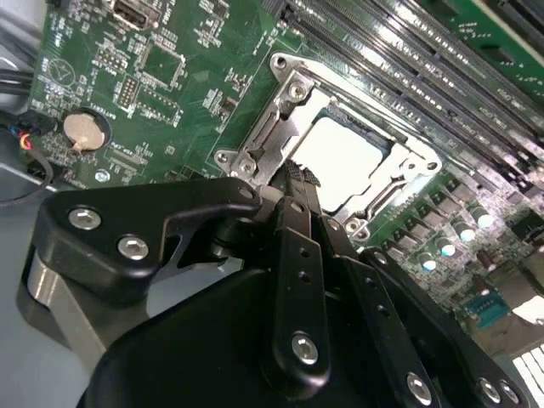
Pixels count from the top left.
Query: Depth check: is the surface at (473, 238) in front of the cpu cover at (272, 140) from the camera's point of view? Write 1 for yes and 0 for no.
Result: 0
Query: Depth check: is the surface at (138, 133) in front of the surface at (363, 18) from the camera's point of view? Write 1 for yes and 0 for no.
Result: 0
Query: Depth check: is the surface at (25, 206) in front of the surface at (317, 201) from the camera's point of view? Write 1 for yes and 0 for no.
Result: 0
Query: Give me the depth of the green motherboard at (170, 76). Reply in plain English.
Result: The distance between the lens and the green motherboard at (170, 76) is 15.6 centimetres.
Query: So how far away from us is the coin battery at (85, 129) in this picture? Reply in plain English.
Result: Relative to the camera, the coin battery at (85, 129) sits at a depth of 16.5 centimetres.
